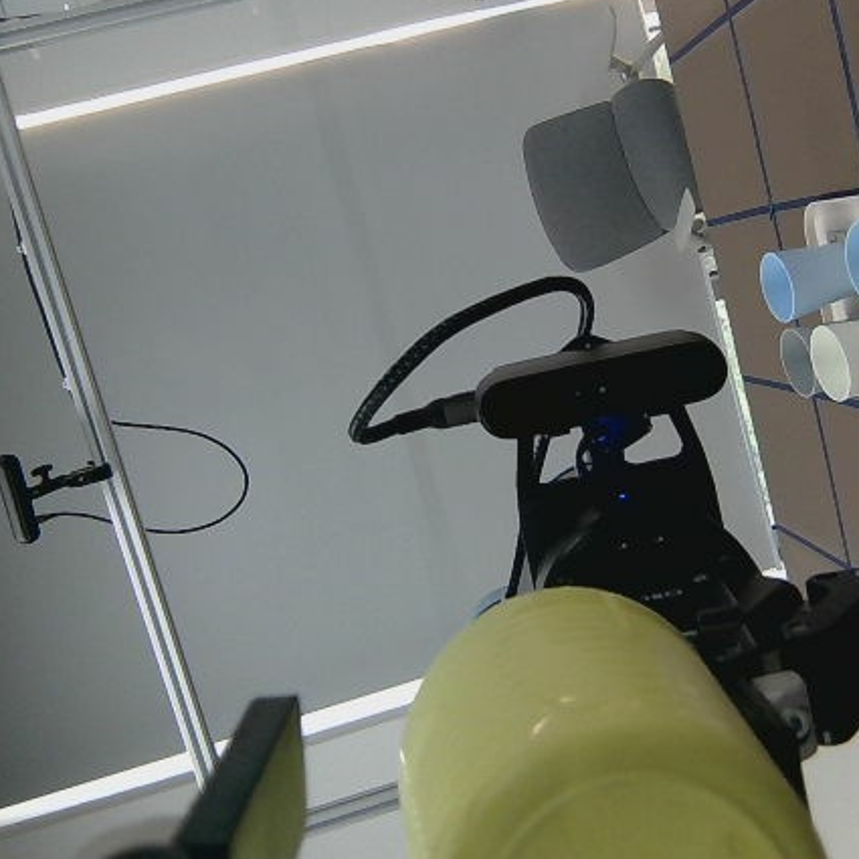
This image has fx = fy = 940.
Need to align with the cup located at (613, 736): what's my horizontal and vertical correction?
Right 0.5 cm; down 0.3 cm

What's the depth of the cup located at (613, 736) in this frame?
15.9 cm

